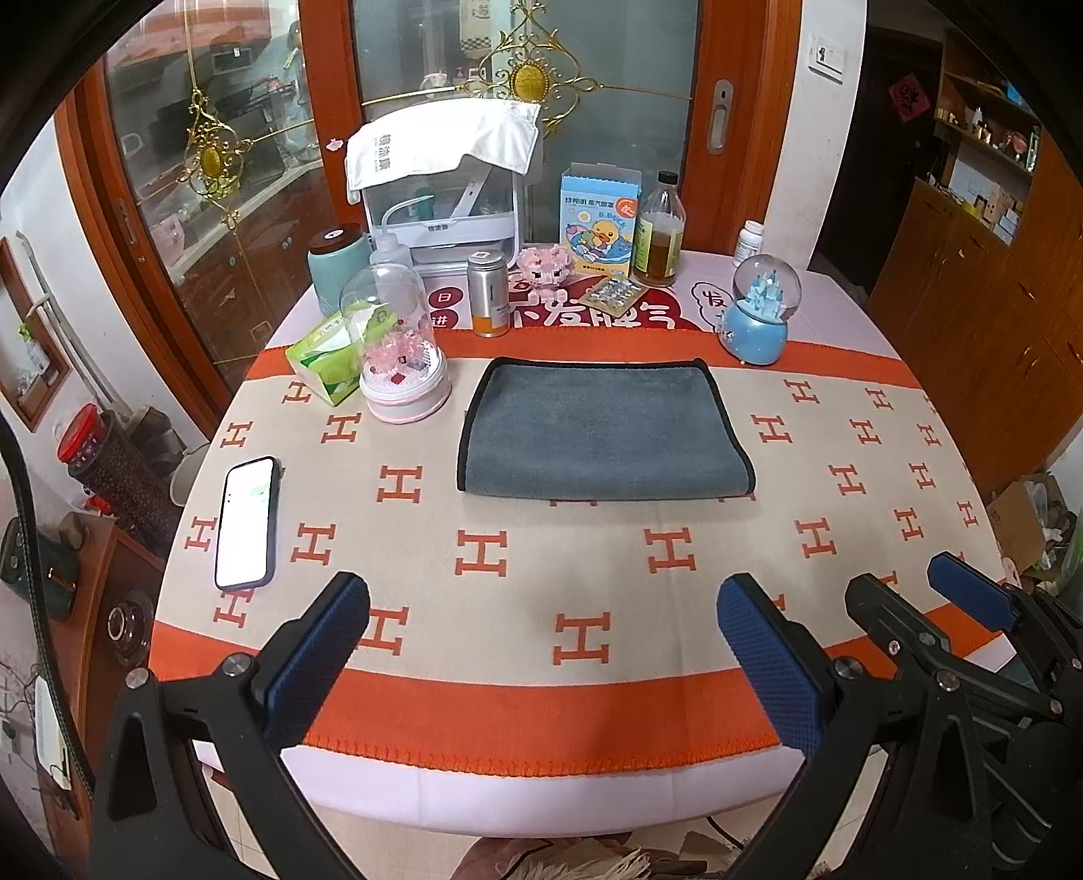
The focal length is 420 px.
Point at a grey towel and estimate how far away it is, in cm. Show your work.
Location: (603, 434)
Opposite edges: (462, 429), (735, 432)
Size in the image = √((735 - 462)² + (432 - 429)²) = 273 px
Real size ≈ 29.6 cm
Depth = focal length · real size / size in the image = 420 · 29.6 / 273 = 45.5 cm
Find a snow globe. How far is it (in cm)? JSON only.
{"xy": [759, 315], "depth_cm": 47.6}
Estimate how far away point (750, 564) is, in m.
0.357
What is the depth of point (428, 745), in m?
0.266
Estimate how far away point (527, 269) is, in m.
0.565
